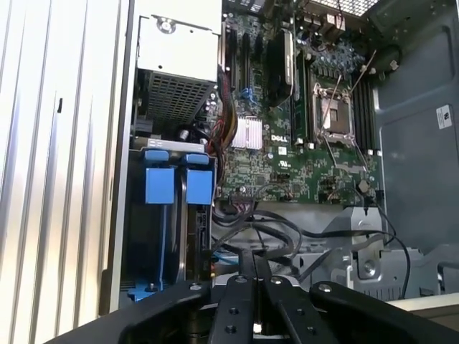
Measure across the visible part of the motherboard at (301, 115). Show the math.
True size ≈ 25.5 cm
Endpoints: (297, 202), (306, 42)
Size in the image = sqrt((306 - 297)^2 + (202 - 42)^2) = 160 px
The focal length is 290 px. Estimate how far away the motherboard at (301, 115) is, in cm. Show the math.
Depth = focal length * true size / size in the image = 290 * 25.5 / 160 = 46.2 cm
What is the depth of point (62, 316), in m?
0.31
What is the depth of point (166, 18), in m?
0.22
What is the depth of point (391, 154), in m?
0.46
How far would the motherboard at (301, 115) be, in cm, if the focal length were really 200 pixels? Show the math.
Depth = focal length * true size / size in the image = 200 * 25.5 / 160 = 31.9 cm
